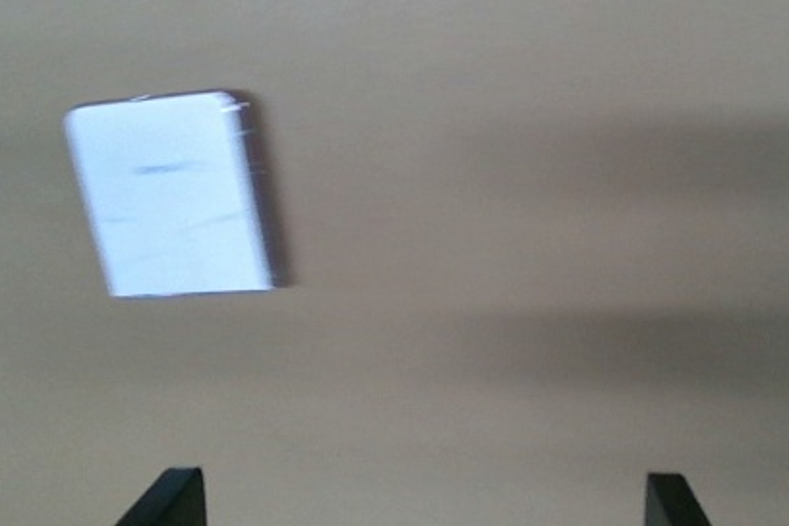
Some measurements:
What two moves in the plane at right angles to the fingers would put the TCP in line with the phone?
11.2 centimeters left / 5.4 centimeters up
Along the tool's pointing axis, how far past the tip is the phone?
14.5 centimeters
